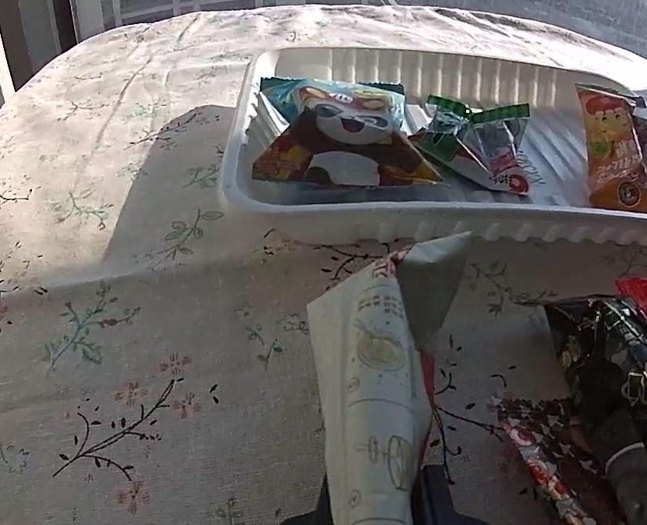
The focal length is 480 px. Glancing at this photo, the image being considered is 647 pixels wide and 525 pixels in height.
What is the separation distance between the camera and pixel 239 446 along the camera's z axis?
13.2cm

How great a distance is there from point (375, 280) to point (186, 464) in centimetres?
7.7

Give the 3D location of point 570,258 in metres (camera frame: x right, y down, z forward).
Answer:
(0.108, -0.005, 0.193)

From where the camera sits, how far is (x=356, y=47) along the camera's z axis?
0.305 meters

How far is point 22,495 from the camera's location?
11.8cm

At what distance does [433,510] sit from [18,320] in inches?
6.99

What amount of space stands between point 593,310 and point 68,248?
21.5 centimetres

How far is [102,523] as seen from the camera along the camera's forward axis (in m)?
0.113

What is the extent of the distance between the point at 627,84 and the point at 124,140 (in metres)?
0.472

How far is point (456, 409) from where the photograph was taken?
14.0 cm

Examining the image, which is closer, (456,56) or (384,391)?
(384,391)

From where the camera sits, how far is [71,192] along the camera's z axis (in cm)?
23.8

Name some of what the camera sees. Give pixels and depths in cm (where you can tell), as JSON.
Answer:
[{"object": "white tray", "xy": [461, 223]}, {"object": "long white snack packet", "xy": [376, 410], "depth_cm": 8.9}, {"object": "black packet", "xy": [641, 395], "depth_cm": 10.1}, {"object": "orange packet", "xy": [613, 149], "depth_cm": 23.1}, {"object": "panda packet", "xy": [341, 142], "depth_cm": 19.7}]

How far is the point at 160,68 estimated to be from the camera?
0.376 metres

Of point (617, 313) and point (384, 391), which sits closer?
point (384, 391)

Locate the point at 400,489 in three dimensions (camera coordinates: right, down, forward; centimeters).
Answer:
(1.3, 4.0, 7.8)

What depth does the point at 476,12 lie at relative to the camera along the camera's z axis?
0.532 m

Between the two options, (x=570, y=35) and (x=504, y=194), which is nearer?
(x=504, y=194)
